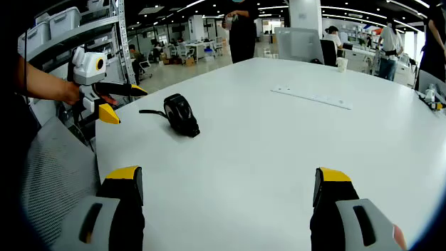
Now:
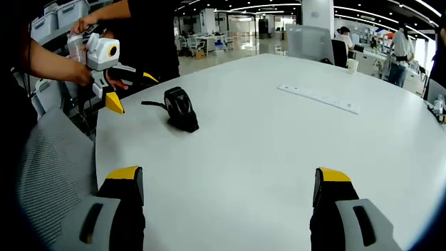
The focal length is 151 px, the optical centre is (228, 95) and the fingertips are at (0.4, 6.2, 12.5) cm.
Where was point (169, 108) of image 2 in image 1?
[169, 114]
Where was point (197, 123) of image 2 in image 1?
[198, 128]
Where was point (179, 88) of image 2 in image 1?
[179, 94]
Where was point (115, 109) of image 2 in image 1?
[109, 120]
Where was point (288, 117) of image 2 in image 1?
[284, 117]
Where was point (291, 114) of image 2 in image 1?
[286, 114]
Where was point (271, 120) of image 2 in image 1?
[268, 121]
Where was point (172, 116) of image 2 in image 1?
[172, 123]
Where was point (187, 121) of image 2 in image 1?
[188, 127]
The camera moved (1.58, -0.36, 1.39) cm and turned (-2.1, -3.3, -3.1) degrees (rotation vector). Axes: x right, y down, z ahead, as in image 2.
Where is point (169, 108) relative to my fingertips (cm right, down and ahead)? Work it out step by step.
Same point in image 1: (169, 114)
Lens distortion: small
With the camera's turn undone = (169, 114) rotated by (2.1, 3.3, 3.1) degrees = (178, 105)
Shift in x = 178 - 169 = 9 px, too small to triangulate
Depth by eye ≈ 34.1 cm
Right of the camera ≈ -14.2 cm
Down from the camera ≈ 3.0 cm
From the fingertips = (right, down, depth) - fingertips = (-14.2, 3.0, 34.1) - (0.4, 6.2, 12.5) = (-14.6, -3.2, 21.6) cm
Is that point where the fingertips would close? no
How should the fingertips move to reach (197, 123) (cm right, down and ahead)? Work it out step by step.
Same point in image 1: (198, 128)
Lens distortion: small
With the camera's turn undone = (198, 128) rotated by (2.1, 3.3, 3.1) degrees = (206, 121)
Shift in x = 206 - 197 = 9 px, too small to triangulate
Depth by eye ≈ 32.7 cm
Right of the camera ≈ -7.0 cm
Down from the camera ≈ 6.2 cm
From the fingertips = (right, down, depth) - fingertips = (-7.0, 6.2, 32.7) - (0.4, 6.2, 12.5) = (-7.4, 0.0, 20.2) cm
Is that point where the fingertips would close? no
